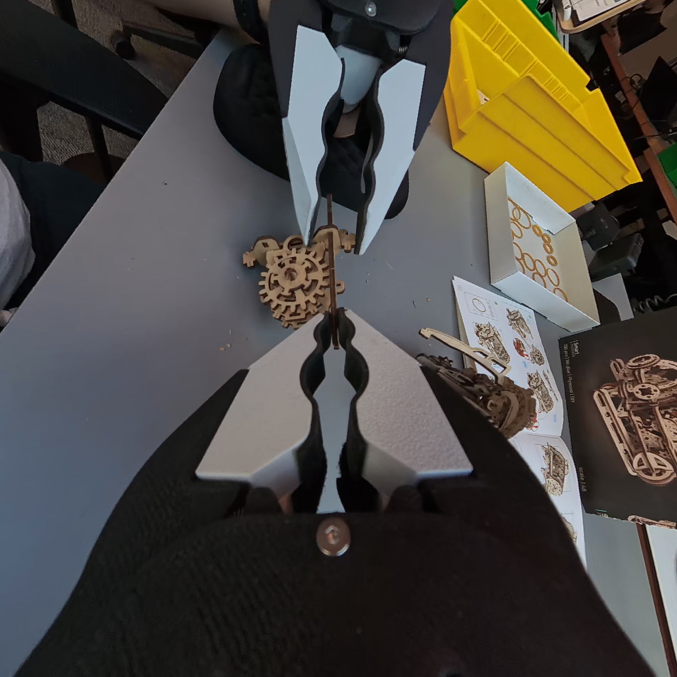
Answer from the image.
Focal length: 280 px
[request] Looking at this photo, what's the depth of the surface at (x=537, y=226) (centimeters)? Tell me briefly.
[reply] The surface at (x=537, y=226) sits 44.2 cm from the camera.
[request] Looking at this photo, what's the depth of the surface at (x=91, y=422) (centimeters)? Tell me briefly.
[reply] The surface at (x=91, y=422) sits 13.4 cm from the camera.
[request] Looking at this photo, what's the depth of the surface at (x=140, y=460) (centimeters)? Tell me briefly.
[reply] The surface at (x=140, y=460) sits 13.9 cm from the camera.
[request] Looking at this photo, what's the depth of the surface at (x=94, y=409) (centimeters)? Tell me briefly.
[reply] The surface at (x=94, y=409) sits 13.6 cm from the camera.
